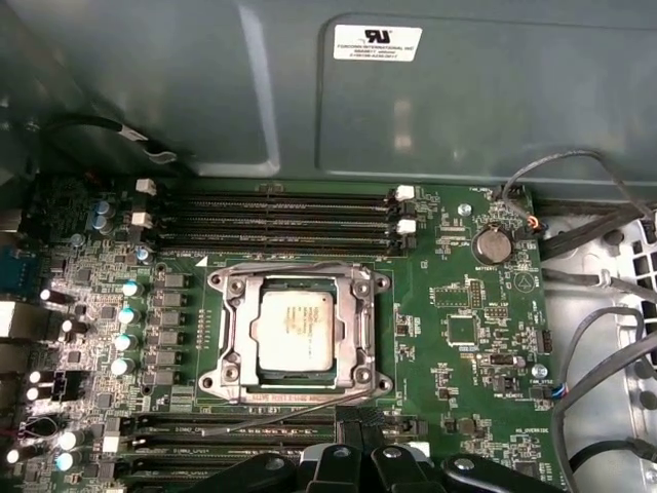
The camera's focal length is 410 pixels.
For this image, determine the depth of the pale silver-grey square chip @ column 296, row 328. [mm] Relative to the camera, the pale silver-grey square chip @ column 296, row 328 sits at a depth of 217 millimeters.
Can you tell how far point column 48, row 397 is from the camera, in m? From the lens, point column 48, row 397 is about 0.207 meters away.
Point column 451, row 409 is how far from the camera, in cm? From the viewpoint of this photo, point column 451, row 409 is 21.7 centimeters away.
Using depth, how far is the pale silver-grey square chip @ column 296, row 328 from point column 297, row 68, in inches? As the crow flies, the pale silver-grey square chip @ column 296, row 328 to point column 297, row 68 is 5.0 inches.
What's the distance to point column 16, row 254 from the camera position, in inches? The range from the camera to point column 16, row 254 is 8.9 inches.
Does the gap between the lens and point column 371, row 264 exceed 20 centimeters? Yes.
